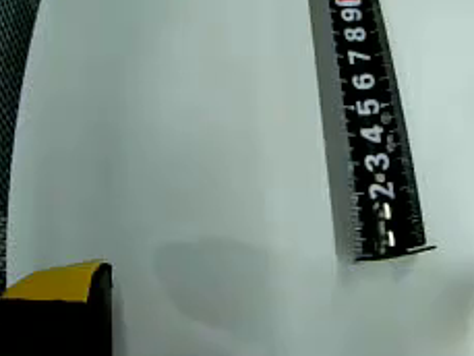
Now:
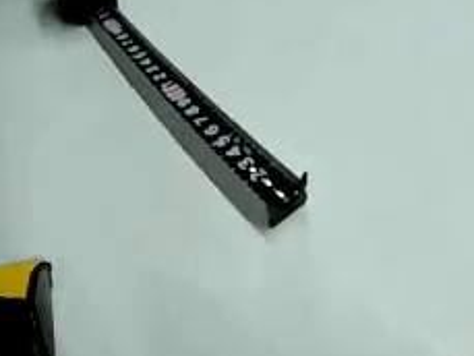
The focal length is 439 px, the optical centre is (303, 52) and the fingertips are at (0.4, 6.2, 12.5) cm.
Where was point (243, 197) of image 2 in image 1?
[343, 200]
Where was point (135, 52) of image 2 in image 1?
out of view
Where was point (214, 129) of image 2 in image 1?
[367, 82]
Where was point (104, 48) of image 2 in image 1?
out of view
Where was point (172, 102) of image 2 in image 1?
[336, 6]
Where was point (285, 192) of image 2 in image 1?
[397, 238]
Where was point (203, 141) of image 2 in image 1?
[342, 93]
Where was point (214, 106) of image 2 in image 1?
[385, 45]
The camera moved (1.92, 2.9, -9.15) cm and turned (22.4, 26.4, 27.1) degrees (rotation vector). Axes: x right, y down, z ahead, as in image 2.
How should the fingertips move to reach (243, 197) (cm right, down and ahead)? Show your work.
Same point in image 1: (343, 200)
Lens distortion: small
With the camera's turn undone = (343, 200) rotated by (-22.4, -26.4, -27.1) degrees = (256, 444)
Parallax in y = 444 - 197 = 247 px
Pixels from centre = 444 - 52 = 392 px
Depth = (focal length * move down - pixels from centre * move ahead) / parallax = (439 * 2.9 - 392 * (-9.15)) / 247 = (1273.1 - (-3586.8)) / 247 = 4859.9 / 247 = 19.7 cm
Right of the camera: about -2.8 cm
Down from the camera: about 6.8 cm
From the fingertips = (right, down, depth) - fingertips = (-2.8, 6.8, 19.7) - (0.4, 6.2, 12.5) = (-3.2, 0.6, 7.2) cm
Would closing now pinch that exact spot? no
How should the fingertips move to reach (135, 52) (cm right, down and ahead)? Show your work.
Same point in image 1: out of view, so can't triangulate
Depth: about 27.8 cm
Right of the camera: about -11.2 cm
Down from the camera: about 0.0 cm
From the fingertips = (right, down, depth) - fingertips = (-11.2, 0.0, 27.8) - (0.4, 6.2, 12.5) = (-11.6, -6.2, 15.3) cm
Would closing now pinch that exact spot? no
